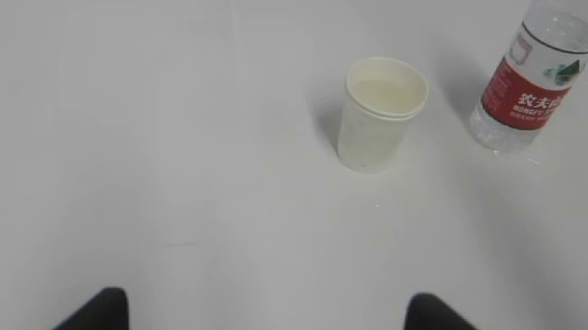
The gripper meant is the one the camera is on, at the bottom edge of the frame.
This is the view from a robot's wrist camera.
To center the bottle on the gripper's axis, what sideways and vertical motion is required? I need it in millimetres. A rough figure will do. 224 millimeters right and 25 millimeters up, roughly.
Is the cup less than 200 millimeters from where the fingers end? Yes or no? no
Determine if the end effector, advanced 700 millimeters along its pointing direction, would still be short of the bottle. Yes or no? no
